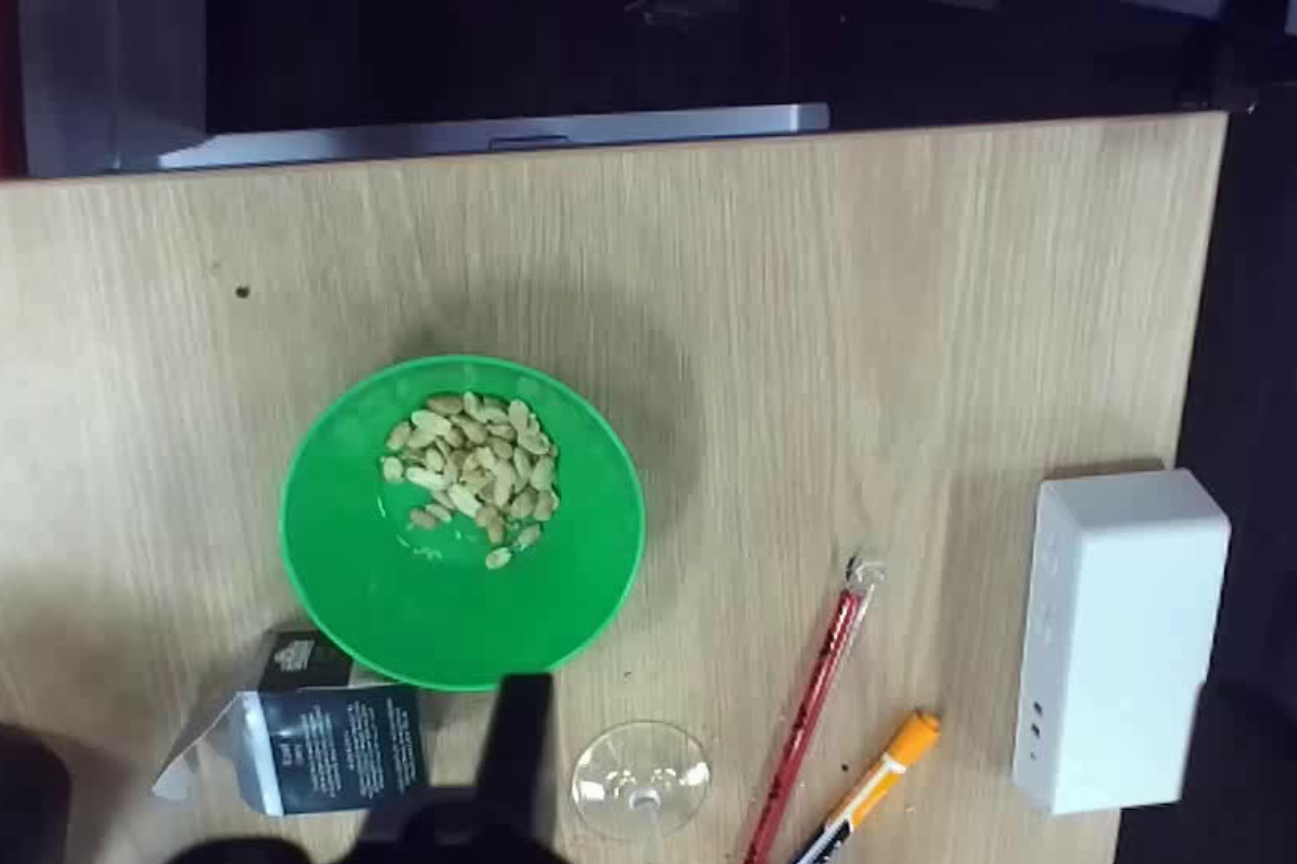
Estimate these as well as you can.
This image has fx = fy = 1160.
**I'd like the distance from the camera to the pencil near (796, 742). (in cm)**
Roughly 66.2 cm

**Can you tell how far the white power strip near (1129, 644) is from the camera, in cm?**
Roughly 58.9 cm

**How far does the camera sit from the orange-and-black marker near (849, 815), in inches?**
Roughly 26.8 in

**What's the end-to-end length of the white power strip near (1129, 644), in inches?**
Roughly 7.2 in

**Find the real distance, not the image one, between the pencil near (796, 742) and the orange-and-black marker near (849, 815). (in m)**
Roughly 0.059 m

